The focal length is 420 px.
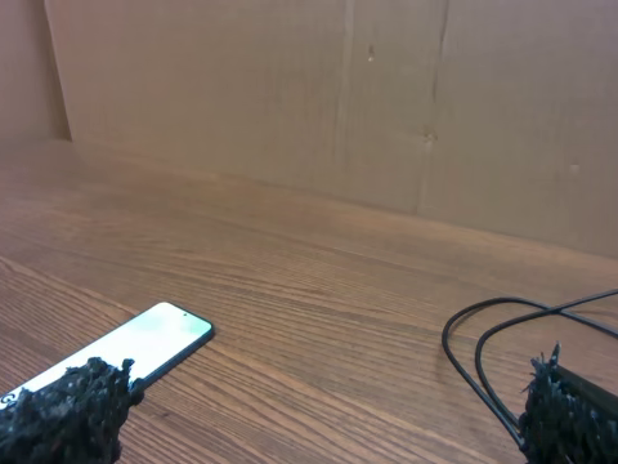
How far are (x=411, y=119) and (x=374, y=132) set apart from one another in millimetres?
60

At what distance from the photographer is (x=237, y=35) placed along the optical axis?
0.67 m

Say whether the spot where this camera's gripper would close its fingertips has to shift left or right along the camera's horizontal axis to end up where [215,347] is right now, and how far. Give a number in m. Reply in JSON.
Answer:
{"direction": "left", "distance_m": 0.087}

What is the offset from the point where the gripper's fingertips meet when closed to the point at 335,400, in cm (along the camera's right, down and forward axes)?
(1.6, 9.6, 23.0)

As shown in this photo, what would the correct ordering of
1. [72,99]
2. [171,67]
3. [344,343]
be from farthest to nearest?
1. [72,99]
2. [171,67]
3. [344,343]

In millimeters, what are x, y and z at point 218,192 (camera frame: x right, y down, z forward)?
(-150, -66, 707)

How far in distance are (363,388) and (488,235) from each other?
0.34 m

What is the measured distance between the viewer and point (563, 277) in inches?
18.96

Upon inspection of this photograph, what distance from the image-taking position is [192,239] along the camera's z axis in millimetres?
558

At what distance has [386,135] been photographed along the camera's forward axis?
607mm

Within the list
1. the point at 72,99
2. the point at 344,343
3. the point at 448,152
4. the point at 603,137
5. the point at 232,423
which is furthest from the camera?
the point at 72,99

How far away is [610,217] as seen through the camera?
498 millimetres

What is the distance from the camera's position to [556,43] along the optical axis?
465mm

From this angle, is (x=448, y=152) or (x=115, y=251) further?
(x=448, y=152)

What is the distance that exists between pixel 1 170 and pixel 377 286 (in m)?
0.73

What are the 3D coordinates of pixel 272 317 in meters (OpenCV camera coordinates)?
(-0.035, 0.084, 0.413)

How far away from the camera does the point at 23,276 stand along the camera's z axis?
0.47 metres

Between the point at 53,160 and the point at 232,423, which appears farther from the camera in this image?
the point at 53,160

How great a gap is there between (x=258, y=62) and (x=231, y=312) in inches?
16.96

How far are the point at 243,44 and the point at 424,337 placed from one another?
0.53m

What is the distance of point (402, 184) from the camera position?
623 millimetres

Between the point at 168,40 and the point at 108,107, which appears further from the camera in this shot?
the point at 108,107

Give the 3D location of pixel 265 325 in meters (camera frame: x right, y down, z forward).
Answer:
(-0.041, 0.089, 0.403)

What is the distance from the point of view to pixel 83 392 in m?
0.08

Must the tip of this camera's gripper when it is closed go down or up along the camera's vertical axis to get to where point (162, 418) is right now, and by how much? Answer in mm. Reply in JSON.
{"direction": "down", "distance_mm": 101}

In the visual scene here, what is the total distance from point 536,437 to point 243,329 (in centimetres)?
33.1

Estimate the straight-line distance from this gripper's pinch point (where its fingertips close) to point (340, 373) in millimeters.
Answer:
269
